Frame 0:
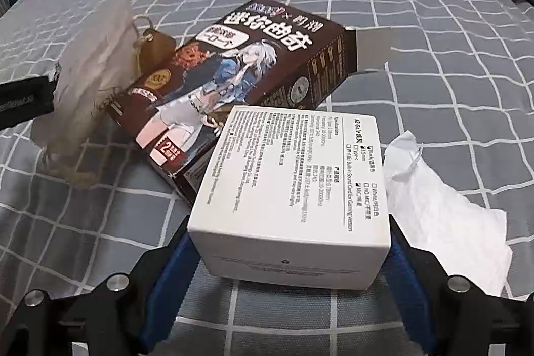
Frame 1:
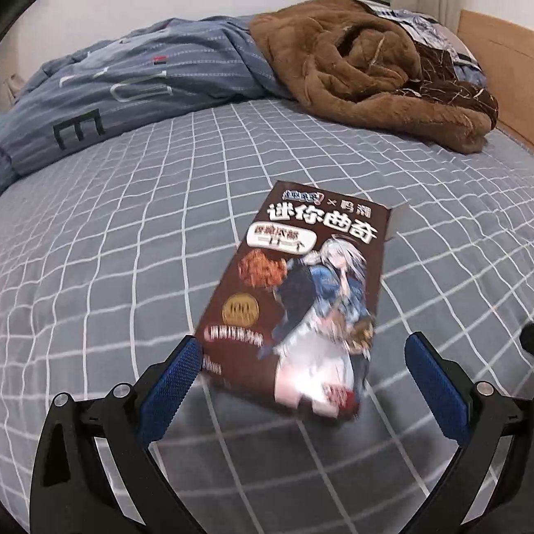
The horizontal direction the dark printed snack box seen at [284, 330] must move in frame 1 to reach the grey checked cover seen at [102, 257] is left.
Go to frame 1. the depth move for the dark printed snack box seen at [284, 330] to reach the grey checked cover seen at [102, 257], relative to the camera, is farther
